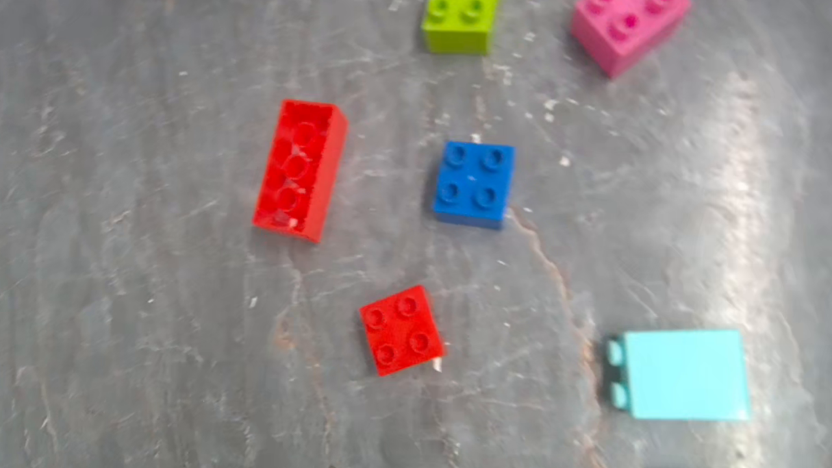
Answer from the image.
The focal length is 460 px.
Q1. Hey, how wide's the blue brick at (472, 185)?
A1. 33 mm wide.

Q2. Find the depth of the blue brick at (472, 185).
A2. About 207 mm from the camera.

